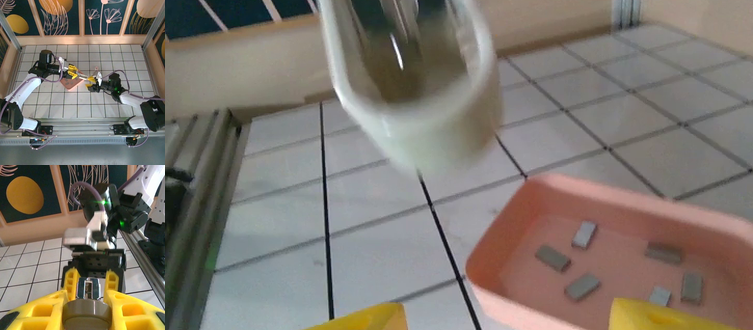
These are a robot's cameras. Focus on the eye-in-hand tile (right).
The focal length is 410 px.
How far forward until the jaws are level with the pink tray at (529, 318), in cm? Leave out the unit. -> 12.3
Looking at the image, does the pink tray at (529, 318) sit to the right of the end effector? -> yes
